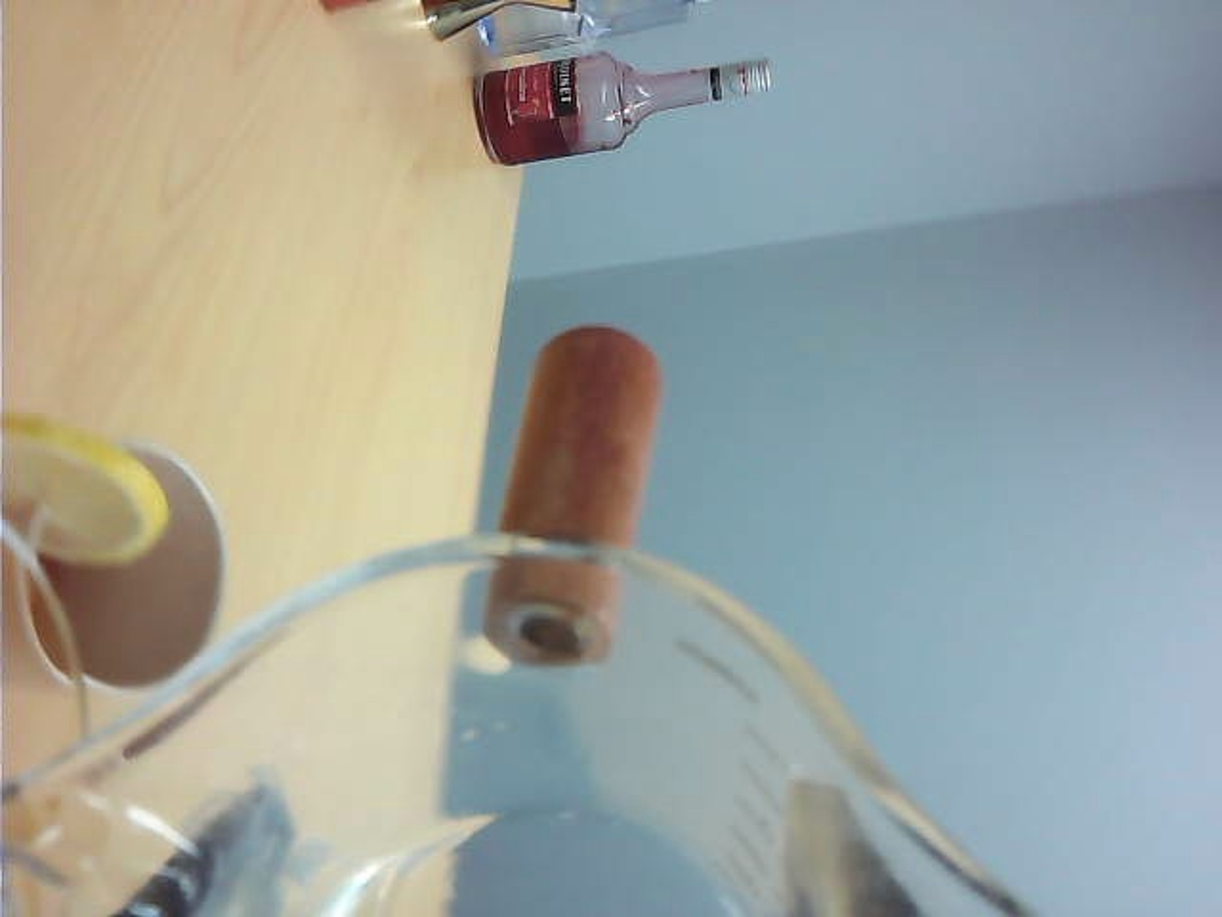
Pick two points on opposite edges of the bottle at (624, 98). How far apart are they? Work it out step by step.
Physical size ≈ 27.3 cm
Opposite edges: (477, 121), (768, 76)
Apparent size = √((768 - 477)² + (121 - 76)²) = 294 px
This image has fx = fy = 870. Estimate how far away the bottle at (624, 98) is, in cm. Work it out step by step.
Depth = focal length × physical size / apparent size = 870 × 27.3 / 294 = 80.8 cm
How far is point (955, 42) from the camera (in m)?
1.676
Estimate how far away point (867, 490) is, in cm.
171.3
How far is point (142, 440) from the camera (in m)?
0.384
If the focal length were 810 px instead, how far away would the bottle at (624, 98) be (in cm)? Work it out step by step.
Depth = focal length × physical size / apparent size = 810 × 27.3 / 294 = 75.2 cm
